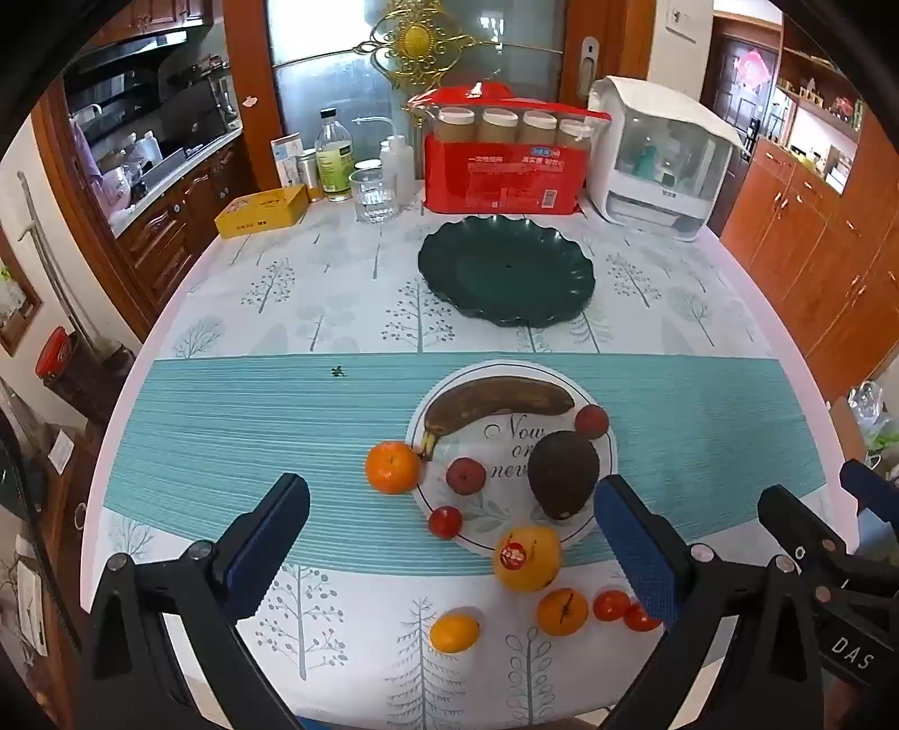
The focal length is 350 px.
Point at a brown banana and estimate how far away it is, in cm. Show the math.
Location: (470, 401)
Opposite edges: (424, 428), (555, 384)
Apparent size = sqrt((555 - 424)**2 + (428 - 384)**2) = 138 px
True size ~ 13.0 cm
Distance = focal length * true size / apparent size = 350 * 13.0 / 138 = 33.0 cm
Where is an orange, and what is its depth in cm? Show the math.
Location: (391, 465)
Opposite edges: (364, 467), (420, 467)
Apparent size = 420 - 364 = 56 px
True size ~ 4.5 cm
Distance = focal length * true size / apparent size = 350 * 4.5 / 56 = 28.1 cm
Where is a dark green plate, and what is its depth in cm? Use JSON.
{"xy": [504, 272], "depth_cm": 45.1}
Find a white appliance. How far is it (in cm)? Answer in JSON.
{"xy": [660, 160], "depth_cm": 44.5}
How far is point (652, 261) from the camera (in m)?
0.500
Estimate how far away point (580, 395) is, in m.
0.347
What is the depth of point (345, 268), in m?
0.470
